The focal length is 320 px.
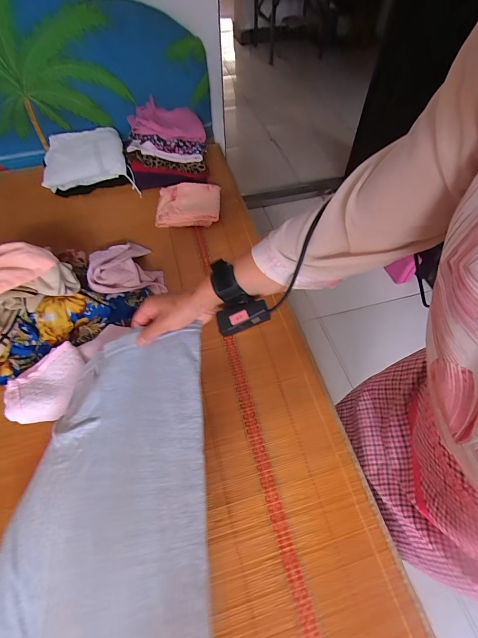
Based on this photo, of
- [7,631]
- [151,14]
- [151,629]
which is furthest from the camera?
[151,14]

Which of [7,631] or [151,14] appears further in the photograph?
[151,14]

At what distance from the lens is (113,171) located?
1006 mm

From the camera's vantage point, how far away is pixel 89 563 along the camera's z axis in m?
0.363

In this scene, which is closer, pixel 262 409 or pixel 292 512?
pixel 292 512

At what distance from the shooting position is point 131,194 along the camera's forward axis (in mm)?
1045

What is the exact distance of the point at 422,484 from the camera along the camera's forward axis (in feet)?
1.441

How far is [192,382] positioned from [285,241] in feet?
0.716

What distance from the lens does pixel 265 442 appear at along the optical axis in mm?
619

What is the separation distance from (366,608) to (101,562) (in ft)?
1.335

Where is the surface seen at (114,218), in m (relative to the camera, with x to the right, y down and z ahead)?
(-0.381, -0.307, 0.981)

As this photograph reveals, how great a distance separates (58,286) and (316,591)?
2.449 feet

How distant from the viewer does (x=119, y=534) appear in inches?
13.99

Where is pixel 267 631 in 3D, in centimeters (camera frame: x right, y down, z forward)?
(4.3, 46.3, 47.4)

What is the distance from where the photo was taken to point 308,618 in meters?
0.480

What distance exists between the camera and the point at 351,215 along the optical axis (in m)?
0.326

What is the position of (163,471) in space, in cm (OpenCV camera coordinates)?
(-8.9, 18.0, 37.8)

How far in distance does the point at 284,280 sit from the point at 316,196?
1824mm

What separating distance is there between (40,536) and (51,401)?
0.243m

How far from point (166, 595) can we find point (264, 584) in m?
0.258

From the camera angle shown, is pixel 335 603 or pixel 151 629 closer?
pixel 151 629

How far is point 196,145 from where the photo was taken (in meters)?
1.010

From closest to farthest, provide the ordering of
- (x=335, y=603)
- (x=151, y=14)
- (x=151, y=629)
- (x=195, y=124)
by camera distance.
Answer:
1. (x=151, y=629)
2. (x=335, y=603)
3. (x=151, y=14)
4. (x=195, y=124)
